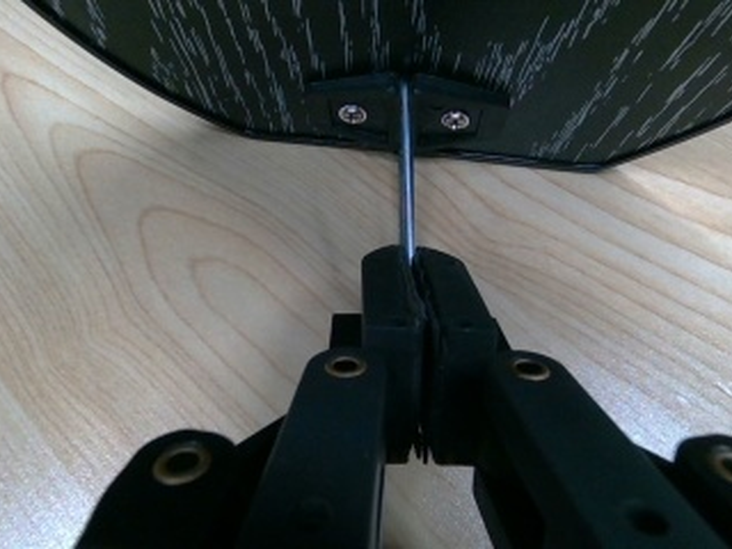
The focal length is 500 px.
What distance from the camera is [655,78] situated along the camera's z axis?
10.0 cm

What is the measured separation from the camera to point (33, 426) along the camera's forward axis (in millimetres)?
100

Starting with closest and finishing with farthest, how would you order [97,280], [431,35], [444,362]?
[444,362] < [431,35] < [97,280]

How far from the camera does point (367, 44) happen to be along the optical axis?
99 mm

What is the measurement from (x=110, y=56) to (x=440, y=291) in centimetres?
7.5

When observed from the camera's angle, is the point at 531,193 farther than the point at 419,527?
Yes

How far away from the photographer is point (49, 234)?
12.4 centimetres

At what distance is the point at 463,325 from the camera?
0.08 metres

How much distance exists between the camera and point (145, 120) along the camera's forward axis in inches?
5.69

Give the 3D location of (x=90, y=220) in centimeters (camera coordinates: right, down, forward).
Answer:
(-7.0, -1.4, 12.6)

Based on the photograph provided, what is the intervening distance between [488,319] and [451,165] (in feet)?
0.24

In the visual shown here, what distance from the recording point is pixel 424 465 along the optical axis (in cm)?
9.7

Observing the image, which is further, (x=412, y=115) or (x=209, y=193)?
(x=209, y=193)

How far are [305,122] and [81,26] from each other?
5.5 centimetres

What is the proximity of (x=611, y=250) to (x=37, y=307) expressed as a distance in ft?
0.45

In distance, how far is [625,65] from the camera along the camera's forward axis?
97 mm

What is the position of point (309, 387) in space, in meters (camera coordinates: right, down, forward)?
(-0.007, 0.015, 0.067)

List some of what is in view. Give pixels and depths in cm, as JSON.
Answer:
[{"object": "dark panel", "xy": [570, 69], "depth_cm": 9.9}, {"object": "thin metal stem", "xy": [408, 172], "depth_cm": 9.9}]
